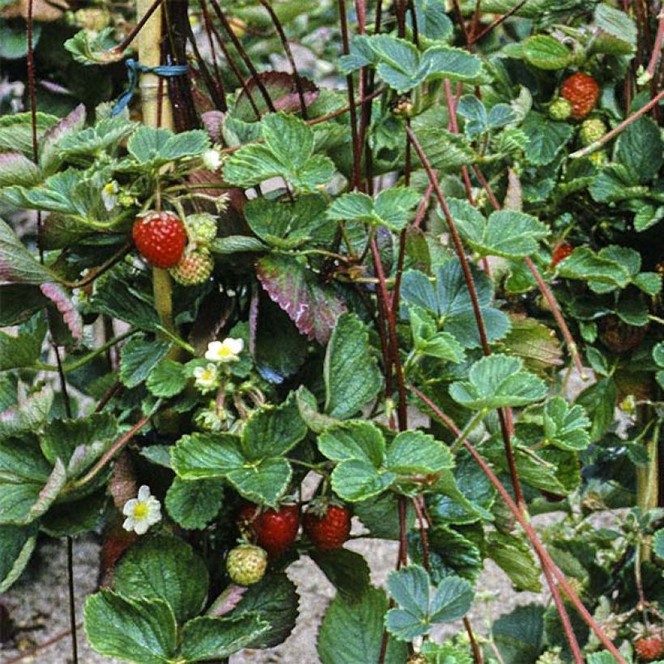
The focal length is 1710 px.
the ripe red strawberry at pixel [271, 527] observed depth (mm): 1070
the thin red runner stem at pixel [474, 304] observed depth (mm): 1056
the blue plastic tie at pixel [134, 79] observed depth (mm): 1117
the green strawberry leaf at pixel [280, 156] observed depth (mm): 1026
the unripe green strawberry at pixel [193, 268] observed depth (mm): 1060
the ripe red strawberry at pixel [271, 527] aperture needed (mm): 29
